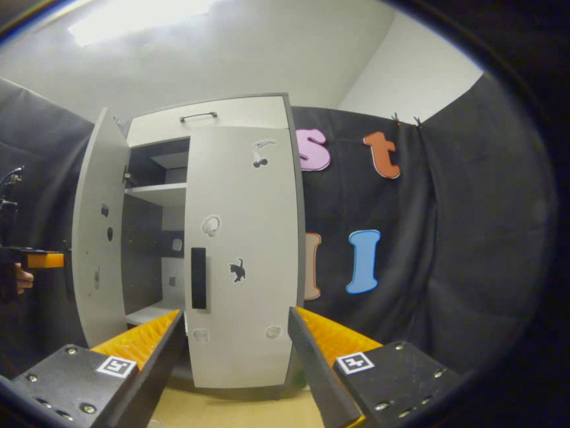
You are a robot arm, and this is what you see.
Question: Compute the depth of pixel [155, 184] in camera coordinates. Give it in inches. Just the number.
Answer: 26.5

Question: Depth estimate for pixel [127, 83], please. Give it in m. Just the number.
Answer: 1.420

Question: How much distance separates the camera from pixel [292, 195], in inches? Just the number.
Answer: 19.7

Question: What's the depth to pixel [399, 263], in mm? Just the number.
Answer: 910

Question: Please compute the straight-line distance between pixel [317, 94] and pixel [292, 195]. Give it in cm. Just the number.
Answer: 262.4

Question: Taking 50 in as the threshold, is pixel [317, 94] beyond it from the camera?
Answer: yep

